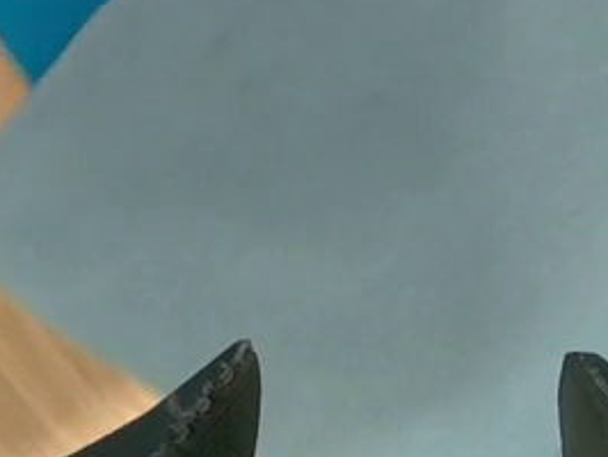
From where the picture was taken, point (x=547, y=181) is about 23.2 cm away.
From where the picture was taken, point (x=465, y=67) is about 22.3 cm away.
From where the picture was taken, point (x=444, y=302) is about 23.0 cm away.
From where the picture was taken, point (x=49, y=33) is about 22.1 cm away.
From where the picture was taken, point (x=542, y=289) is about 23.6 cm away.
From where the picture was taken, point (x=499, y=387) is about 23.5 cm away.
